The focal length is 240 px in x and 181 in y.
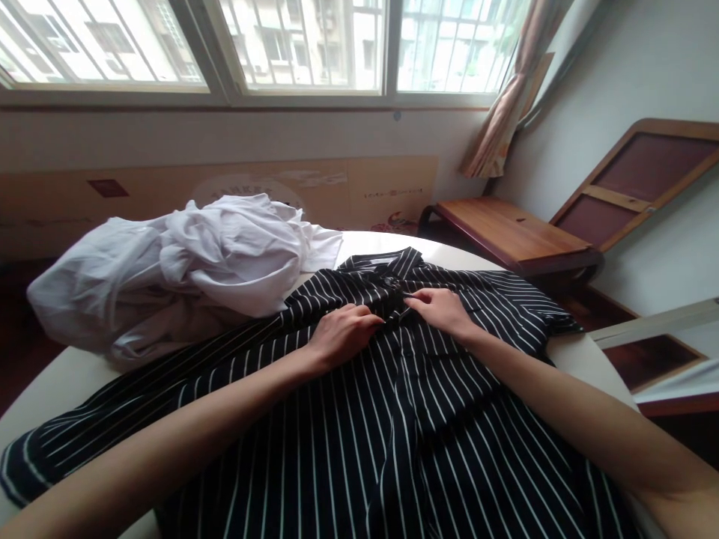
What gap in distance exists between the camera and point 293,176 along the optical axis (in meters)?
1.227

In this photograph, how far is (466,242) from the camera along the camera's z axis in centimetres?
110.1

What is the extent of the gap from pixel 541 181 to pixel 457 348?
1534 mm

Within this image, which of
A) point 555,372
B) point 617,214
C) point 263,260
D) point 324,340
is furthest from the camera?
point 617,214

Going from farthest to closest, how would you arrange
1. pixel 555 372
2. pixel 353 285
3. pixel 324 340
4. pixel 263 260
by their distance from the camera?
pixel 353 285, pixel 263 260, pixel 324 340, pixel 555 372

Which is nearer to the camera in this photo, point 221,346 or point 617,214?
point 221,346

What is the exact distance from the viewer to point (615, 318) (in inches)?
41.10

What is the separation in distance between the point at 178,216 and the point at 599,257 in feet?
4.898

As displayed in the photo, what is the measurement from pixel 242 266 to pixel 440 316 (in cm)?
29.3

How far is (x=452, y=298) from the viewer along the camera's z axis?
0.339 metres

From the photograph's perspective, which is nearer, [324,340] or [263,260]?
[324,340]

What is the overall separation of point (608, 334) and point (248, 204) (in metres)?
1.045

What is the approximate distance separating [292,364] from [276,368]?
1.7cm

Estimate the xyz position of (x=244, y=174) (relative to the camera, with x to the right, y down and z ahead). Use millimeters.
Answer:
(-546, -604, 1184)

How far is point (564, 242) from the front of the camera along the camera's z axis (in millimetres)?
989

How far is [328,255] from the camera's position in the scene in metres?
0.556

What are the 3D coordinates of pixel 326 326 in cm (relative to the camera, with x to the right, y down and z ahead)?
(-4.4, 10.4, 33.2)

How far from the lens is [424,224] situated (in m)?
1.492

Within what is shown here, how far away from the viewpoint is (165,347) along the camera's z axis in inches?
12.81

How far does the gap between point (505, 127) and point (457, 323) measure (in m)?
1.452

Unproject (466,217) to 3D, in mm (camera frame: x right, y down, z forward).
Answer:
(558, -359, 1191)

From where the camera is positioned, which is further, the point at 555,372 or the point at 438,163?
the point at 438,163

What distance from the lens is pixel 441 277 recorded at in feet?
1.503
